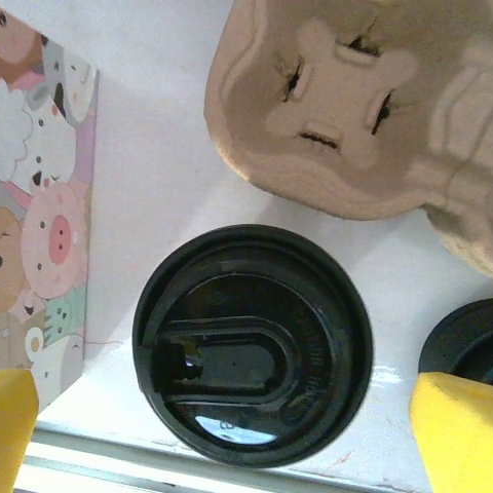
**Width of the round black plastic lid seen at 253,339 please. A rough figure will do. Spell it out.**
Three inches.

**I want the one farther from the camera, the round black plastic lid seen at 253,339 or the brown pulp cup carrier seen at 355,108.**
The brown pulp cup carrier.

